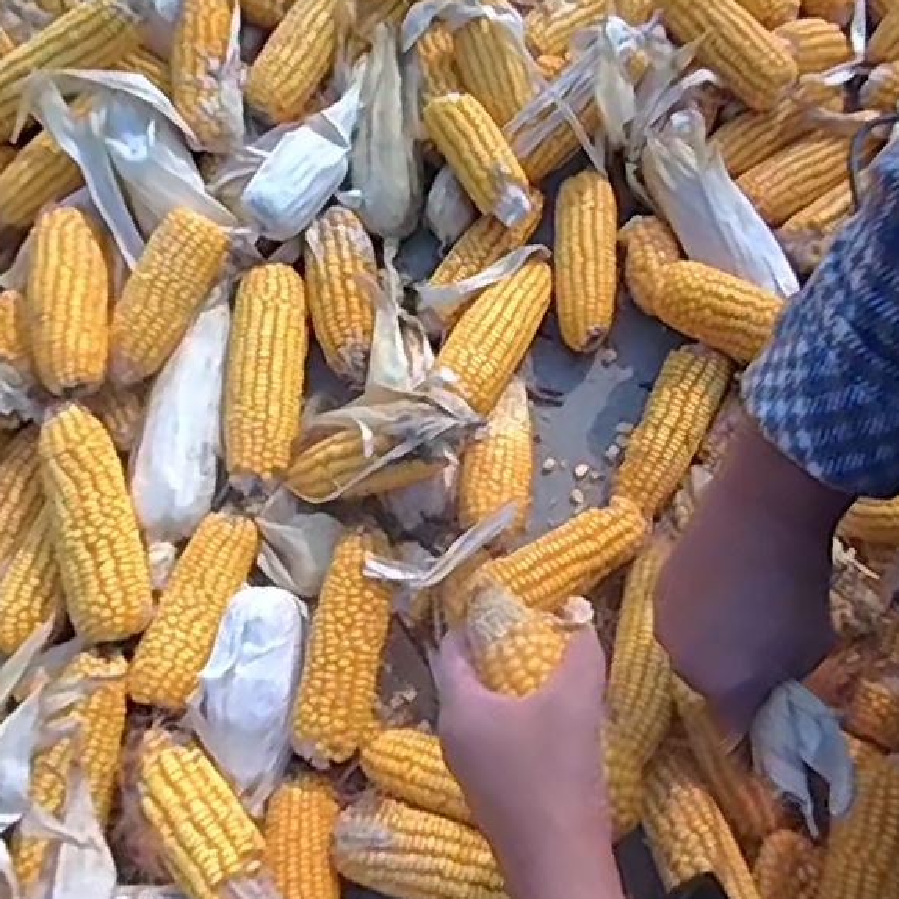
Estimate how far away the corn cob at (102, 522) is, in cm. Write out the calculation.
Endpoints: (67, 401), (120, 641)
True size: about 15.9 cm
Apparent size = sqrt((120 - 67)^2 + (641 - 401)^2) = 246 px
Focal length: about 930 px
Depth = focal length * true size / apparent size = 930 * 15.9 / 246 = 60.1 cm
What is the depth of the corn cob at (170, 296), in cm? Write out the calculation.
Endpoints: (206, 217), (114, 382)
True size: about 13.5 cm
Apparent size = sqrt((206 - 114)^2 + (382 - 217)^2) = 189 px
Depth = focal length * true size / apparent size = 930 * 13.5 / 189 = 66.4 cm
